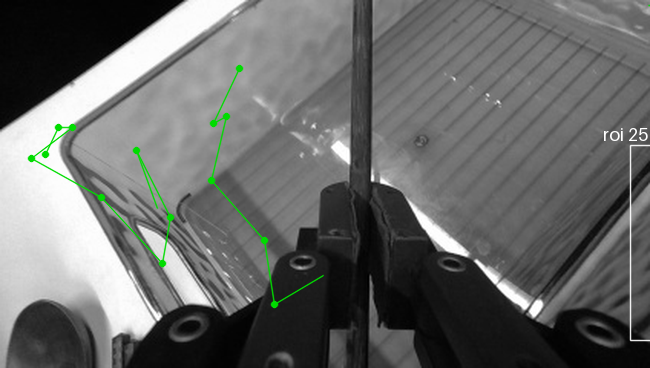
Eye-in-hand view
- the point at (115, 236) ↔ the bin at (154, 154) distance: 6.7 cm.
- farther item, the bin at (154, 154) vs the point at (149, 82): The bin at (154, 154).
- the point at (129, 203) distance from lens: 13.9 cm.
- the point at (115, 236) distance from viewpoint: 10.8 cm.
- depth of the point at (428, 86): 20.0 cm.
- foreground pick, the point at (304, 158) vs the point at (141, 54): The point at (304, 158).
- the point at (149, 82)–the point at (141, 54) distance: 15.6 cm.
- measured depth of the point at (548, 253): 15.0 cm.
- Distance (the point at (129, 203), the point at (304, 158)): 9.3 cm.
